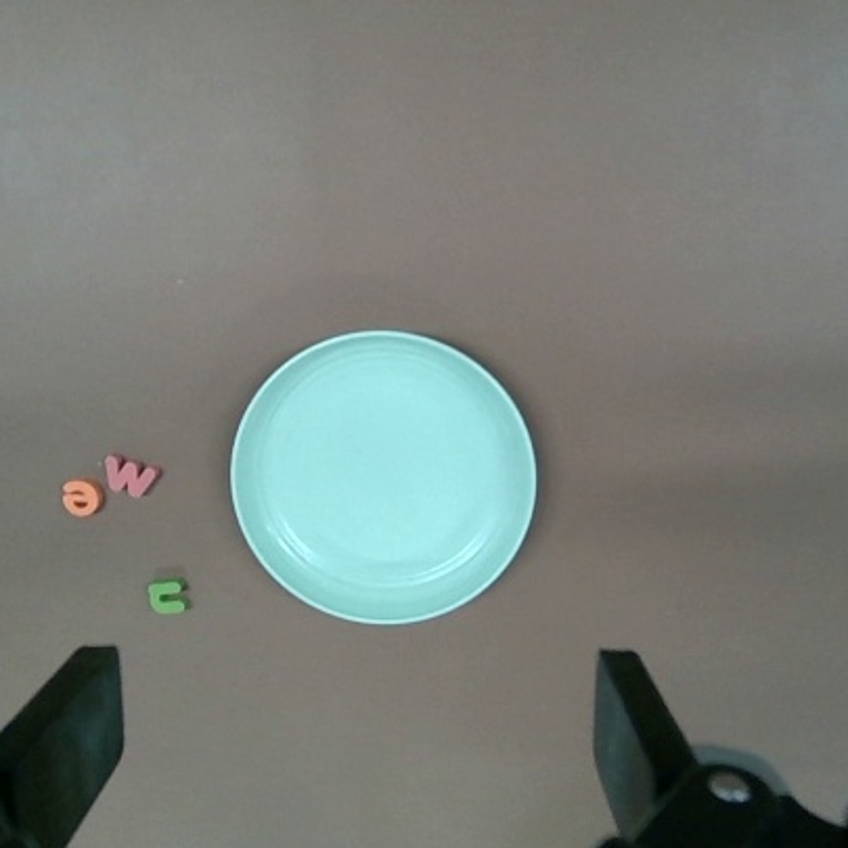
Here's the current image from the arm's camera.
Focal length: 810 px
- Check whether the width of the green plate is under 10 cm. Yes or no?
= no
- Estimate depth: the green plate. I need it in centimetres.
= 55.0
